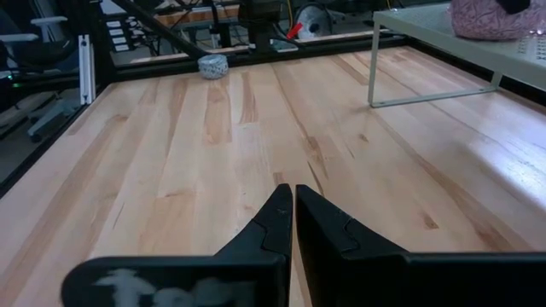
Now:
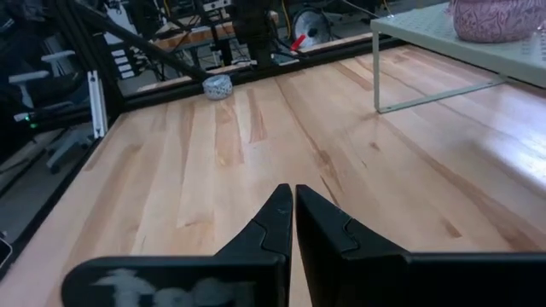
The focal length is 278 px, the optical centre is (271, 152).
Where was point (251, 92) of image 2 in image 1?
[246, 75]
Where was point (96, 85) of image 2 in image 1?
[87, 51]
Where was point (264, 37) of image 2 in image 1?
[265, 21]
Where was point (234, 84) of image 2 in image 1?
[230, 66]
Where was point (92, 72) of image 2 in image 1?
[84, 35]
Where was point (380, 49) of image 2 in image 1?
[379, 47]
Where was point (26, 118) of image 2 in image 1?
[9, 76]
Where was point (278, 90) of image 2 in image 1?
[274, 76]
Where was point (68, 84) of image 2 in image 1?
[58, 52]
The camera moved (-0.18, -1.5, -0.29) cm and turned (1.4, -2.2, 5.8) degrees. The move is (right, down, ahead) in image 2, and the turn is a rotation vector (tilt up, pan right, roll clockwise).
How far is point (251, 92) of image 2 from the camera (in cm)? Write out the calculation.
In image 1: (246, 75)
Lens distortion: small
Without the rotation = (246, 75) rotated by (-1.4, 2.2, -5.8) degrees = (250, 85)
Shift in y = 85 - 92 = -7 px, too small to triangulate
Estimated depth: about 60.5 cm
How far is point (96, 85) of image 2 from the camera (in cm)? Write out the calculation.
In image 1: (87, 51)
Lens distortion: small
Without the rotation = (87, 51) rotated by (-1.4, 2.2, -5.8) degrees = (95, 79)
Shift in y = 79 - 85 = -6 px, too small to triangulate
Estimated depth: about 58.7 cm
